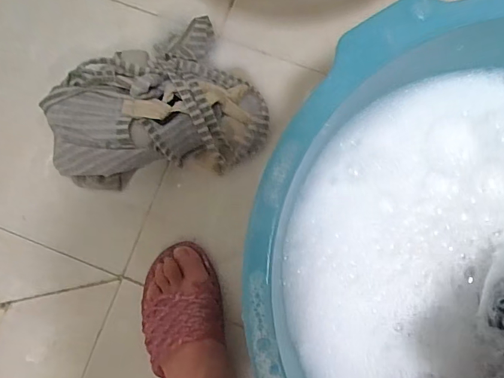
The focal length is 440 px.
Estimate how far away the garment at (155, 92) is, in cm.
46.8
